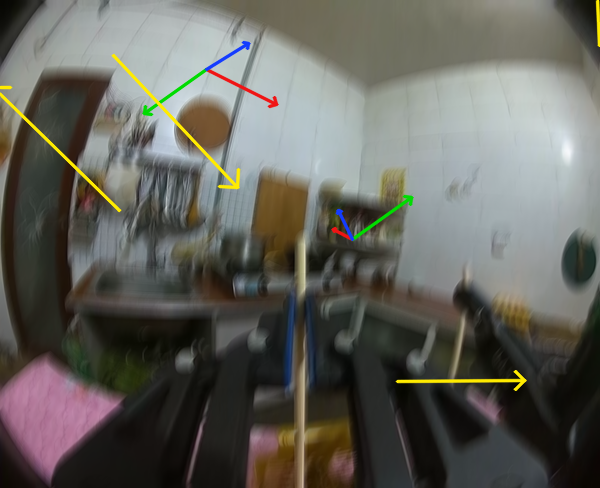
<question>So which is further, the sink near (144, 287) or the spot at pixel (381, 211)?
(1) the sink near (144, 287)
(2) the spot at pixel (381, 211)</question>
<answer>(2) the spot at pixel (381, 211)</answer>
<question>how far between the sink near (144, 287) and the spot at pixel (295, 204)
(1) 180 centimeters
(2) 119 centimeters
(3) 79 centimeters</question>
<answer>(2) 119 centimeters</answer>
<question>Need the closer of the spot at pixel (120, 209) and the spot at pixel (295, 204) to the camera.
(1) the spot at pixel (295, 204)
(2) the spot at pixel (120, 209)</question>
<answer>(2) the spot at pixel (120, 209)</answer>
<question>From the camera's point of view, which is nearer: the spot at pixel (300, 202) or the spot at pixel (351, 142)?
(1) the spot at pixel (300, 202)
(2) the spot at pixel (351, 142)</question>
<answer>(1) the spot at pixel (300, 202)</answer>
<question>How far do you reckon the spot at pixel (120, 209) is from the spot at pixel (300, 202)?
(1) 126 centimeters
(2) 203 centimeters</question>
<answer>(1) 126 centimeters</answer>
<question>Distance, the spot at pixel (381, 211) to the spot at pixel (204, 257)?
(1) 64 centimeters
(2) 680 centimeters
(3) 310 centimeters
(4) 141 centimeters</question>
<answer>(4) 141 centimeters</answer>
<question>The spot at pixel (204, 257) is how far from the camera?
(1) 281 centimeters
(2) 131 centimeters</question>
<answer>(2) 131 centimeters</answer>
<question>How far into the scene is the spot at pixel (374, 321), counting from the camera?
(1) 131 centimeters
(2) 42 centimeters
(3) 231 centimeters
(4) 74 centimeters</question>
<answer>(1) 131 centimeters</answer>
